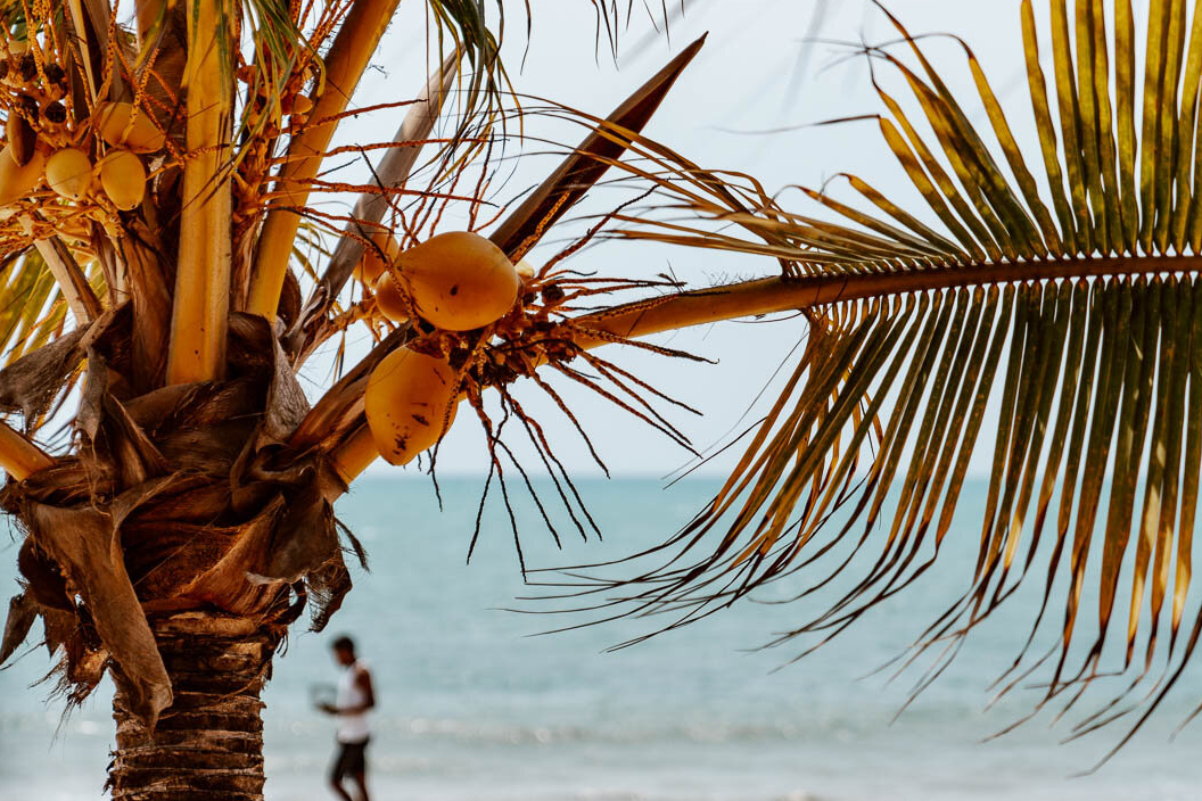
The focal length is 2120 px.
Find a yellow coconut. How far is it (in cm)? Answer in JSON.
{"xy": [458, 280], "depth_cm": 396.9}
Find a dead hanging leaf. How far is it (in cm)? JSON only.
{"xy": [101, 599], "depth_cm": 425.9}
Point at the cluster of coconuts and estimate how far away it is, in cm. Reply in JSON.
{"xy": [438, 303], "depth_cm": 399.4}
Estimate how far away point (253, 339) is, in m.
4.435
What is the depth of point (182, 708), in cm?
441.7
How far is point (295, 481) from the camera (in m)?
4.290
